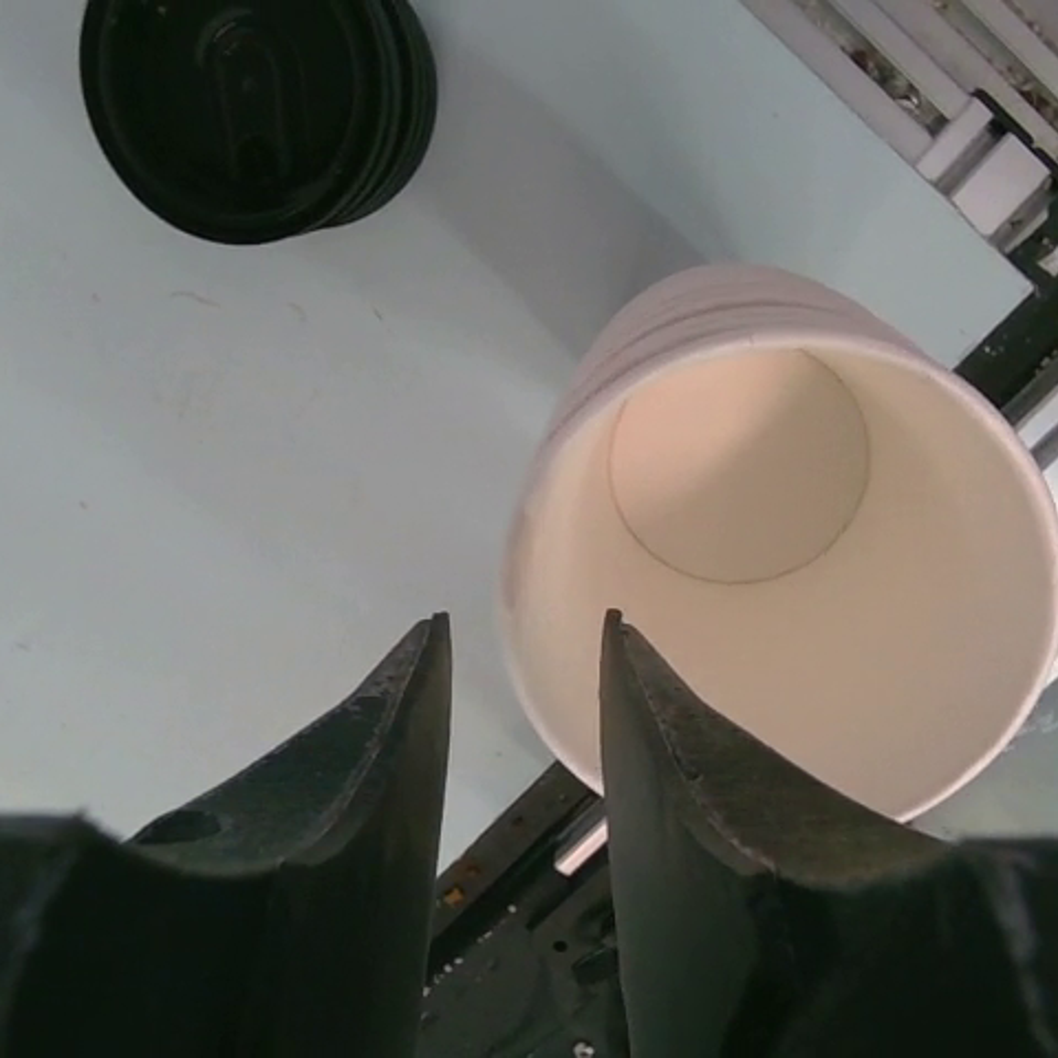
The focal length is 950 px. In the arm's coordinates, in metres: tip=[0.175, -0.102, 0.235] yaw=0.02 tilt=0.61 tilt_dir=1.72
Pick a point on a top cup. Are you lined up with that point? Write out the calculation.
Top cup: pixel (792, 552)
Where the gripper would land if it went straight down: (581, 408)
Gap right in the image ≈ 0.057 m
Gap up in the image ≈ -0.012 m
Image right, in the arm's axes = (cos(yaw), sin(yaw)) = (cos(0.02), sin(0.02)) = (1.000, 0.020)
Image up, in the arm's axes = (-sin(yaw), cos(yaw)) = (-0.020, 1.000)
Move = gap right × image right + gap up × image up = 0.057 × (1.000, 0.020) + (-0.012) × (-0.020, 1.000) = (0.057, -0.011) m
Target = tip + move = (0.175, -0.102) + (0.057, -0.011) = (0.232, -0.113) m
Length of the move = √(0.057² + (-0.011)²) = 0.058 m
Lined up (within 0.02 m)? 0.058 ≥ 0.02, so no
